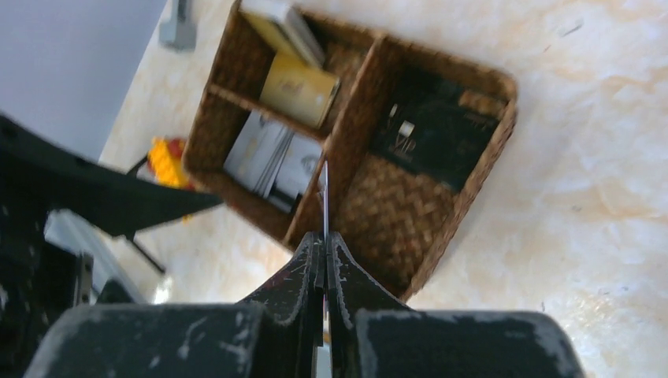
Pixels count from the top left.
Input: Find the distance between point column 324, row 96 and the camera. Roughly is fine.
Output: around 35 centimeters
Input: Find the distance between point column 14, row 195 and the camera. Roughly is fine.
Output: around 16 centimeters
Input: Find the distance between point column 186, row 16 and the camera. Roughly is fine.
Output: around 44 centimeters
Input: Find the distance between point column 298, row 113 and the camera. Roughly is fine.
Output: around 37 centimeters
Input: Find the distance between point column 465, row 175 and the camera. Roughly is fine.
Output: around 29 centimeters
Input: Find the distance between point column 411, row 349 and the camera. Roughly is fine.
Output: around 3 centimeters
